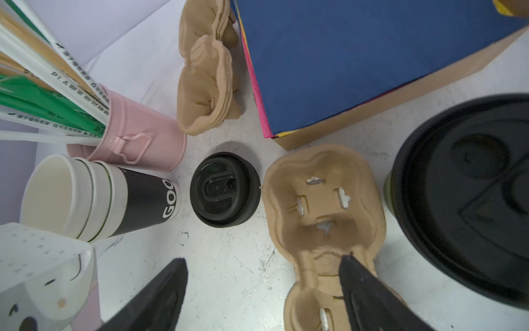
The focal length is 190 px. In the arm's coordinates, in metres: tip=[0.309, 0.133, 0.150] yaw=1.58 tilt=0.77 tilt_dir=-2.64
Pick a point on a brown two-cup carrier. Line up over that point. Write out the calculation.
Brown two-cup carrier: pixel (323, 200)
Where the gripper would land: (308, 232)
Error right in the picture: about 0.015 m
Error up in the picture: about 0.033 m
Picture right, in the arm's axes = (cos(yaw), sin(yaw)) = (cos(1.58), sin(1.58)) = (-0.009, 1.000)
Picture up, in the arm's axes = (-sin(yaw), cos(yaw)) = (-1.000, -0.009)
Move = error right * picture right + error up * picture up = 0.015 * (-0.009, 1.000) + 0.033 * (-1.000, -0.009) = (-0.033, 0.015) m
Target = tip + move = (0.309, 0.133) + (-0.033, 0.015) = (0.276, 0.148) m
Distance to move = sqrt((-0.033)^2 + 0.015^2) = 0.036 m
Lined up already (within 0.02 m)? 0.036 >= 0.02, so no
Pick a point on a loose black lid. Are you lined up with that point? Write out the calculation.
Loose black lid: pixel (225, 189)
Where the gripper would land: (308, 232)
Error right in the picture: about -0.094 m
Error up in the picture: about 0.044 m
Picture right, in the arm's axes = (cos(yaw), sin(yaw)) = (cos(1.58), sin(1.58)) = (-0.009, 1.000)
Picture up, in the arm's axes = (-sin(yaw), cos(yaw)) = (-1.000, -0.009)
Move = error right * picture right + error up * picture up = -0.094 * (-0.009, 1.000) + 0.044 * (-1.000, -0.009) = (-0.043, -0.094) m
Target = tip + move = (0.309, 0.133) + (-0.043, -0.094) = (0.266, 0.039) m
Distance to move = sqrt((-0.043)^2 + (-0.094)^2) = 0.103 m
Lined up (within 0.02 m)? 0.103 >= 0.02, so no
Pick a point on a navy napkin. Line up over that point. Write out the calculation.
Navy napkin: pixel (329, 57)
Where the gripper would land: (308, 232)
Error right in the picture: about 0.035 m
Error up in the picture: about 0.163 m
Picture right, in the arm's axes = (cos(yaw), sin(yaw)) = (cos(1.58), sin(1.58)) = (-0.009, 1.000)
Picture up, in the arm's axes = (-sin(yaw), cos(yaw)) = (-1.000, -0.009)
Move = error right * picture right + error up * picture up = 0.035 * (-0.009, 1.000) + 0.163 * (-1.000, -0.009) = (-0.163, 0.034) m
Target = tip + move = (0.309, 0.133) + (-0.163, 0.034) = (0.146, 0.167) m
Distance to move = sqrt((-0.163)^2 + 0.034^2) = 0.167 m
Lined up already (within 0.02 m)? 0.167 >= 0.02, so no
